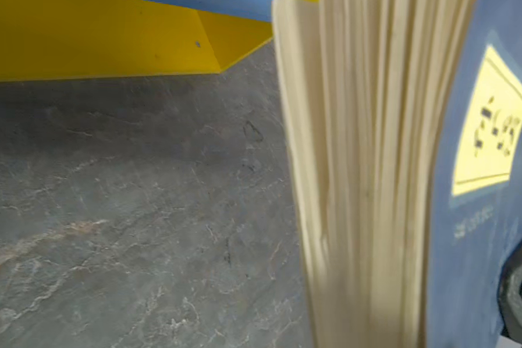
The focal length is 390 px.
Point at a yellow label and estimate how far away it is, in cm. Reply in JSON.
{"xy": [492, 136], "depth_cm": 10.8}
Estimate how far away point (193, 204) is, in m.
0.454
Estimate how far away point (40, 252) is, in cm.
30.5
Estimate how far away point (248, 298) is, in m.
0.481
